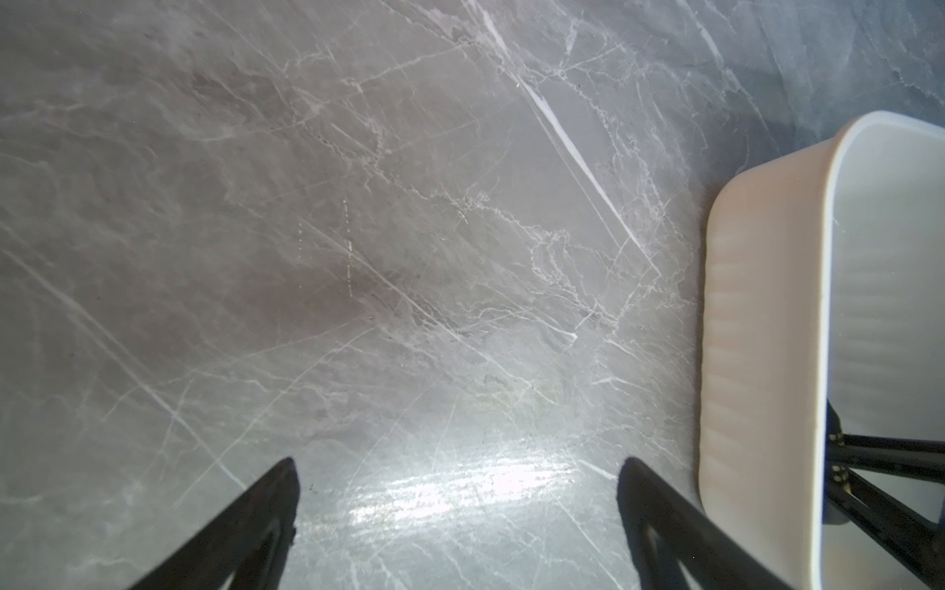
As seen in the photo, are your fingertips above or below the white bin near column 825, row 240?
below
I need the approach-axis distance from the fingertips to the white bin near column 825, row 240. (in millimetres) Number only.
77
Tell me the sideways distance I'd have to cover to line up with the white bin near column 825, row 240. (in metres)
right: 0.161
